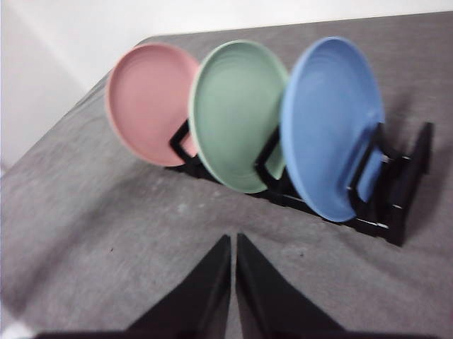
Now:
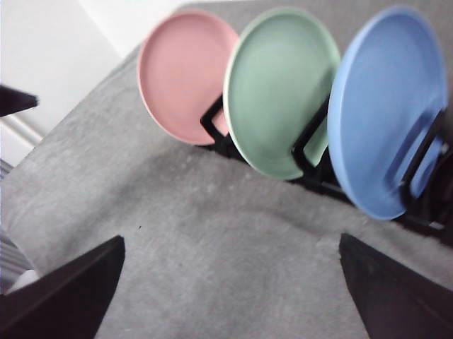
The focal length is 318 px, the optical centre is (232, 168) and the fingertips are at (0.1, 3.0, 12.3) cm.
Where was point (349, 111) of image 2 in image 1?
[300, 127]
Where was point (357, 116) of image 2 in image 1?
[307, 131]
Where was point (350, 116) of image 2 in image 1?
[302, 131]
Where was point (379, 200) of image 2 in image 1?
[332, 205]
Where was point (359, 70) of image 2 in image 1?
[306, 90]
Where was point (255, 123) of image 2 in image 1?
[220, 142]
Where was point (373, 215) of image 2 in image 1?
[328, 218]
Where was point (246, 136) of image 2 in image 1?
[214, 154]
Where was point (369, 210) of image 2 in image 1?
[325, 214]
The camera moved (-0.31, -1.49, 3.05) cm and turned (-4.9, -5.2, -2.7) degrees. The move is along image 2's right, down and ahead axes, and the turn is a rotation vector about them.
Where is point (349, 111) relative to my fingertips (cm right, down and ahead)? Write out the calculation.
In image 1: (300, 127)
Lens distortion: small
Without the rotation = (300, 127) rotated by (4.9, 5.2, 2.7) degrees = (335, 102)
Disparity in x = 335 - 349 = -14 px
Pixels from centre = 335 - 232 = 103 px
Depth = (focal length * move right - pixels from centre * move ahead) / disparity = (318 * (-0.31) - 103 * 3.05) / (-14) = (-98.58 - 314.15) / (-14) = -412.73 / (-14) = 29.5 cm
Right of the camera = (x - centre x) * depth / focal length = (349 - 232) * 29.5 / 318 = 10.9 cm
Down from the camera = (y - centre y) * depth / focal length = (111 - 168) * 29.5 / 318 = -5.3 cm
From the fingertips = (right, down, depth) - fingertips = (10.9, -5.3, 29.5) - (0.1, 3.0, 12.3) = (10.8, -8.3, 17.2) cm
Is that point where the fingertips would close? no
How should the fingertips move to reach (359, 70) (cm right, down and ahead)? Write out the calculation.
In image 1: (306, 90)
Lens distortion: small
Without the rotation = (306, 90) rotated by (4.9, 5.2, 2.7) degrees = (344, 62)
Disparity in x = 344 - 359 = -15 px
Pixels from centre = 344 - 232 = 112 px
Depth = (focal length * move right - pixels from centre * move ahead) / disparity = (318 * (-0.31) - 112 * 3.05) / (-15) = (-98.58 - 341.6) / (-15) = -440.18 / (-15) = 29.3 cm
Right of the camera = (x - centre x) * depth / focal length = (359 - 232) * 29.3 / 318 = 11.7 cm
Down from the camera = (y - centre y) * depth / focal length = (70 - 168) * 29.3 / 318 = -9.0 cm
From the fingertips = (right, down, depth) - fingertips = (11.7, -9.0, 29.3) - (0.1, 3.0, 12.3) = (11.6, -12.0, 17.0) cm
Is that point where the fingertips would close? no
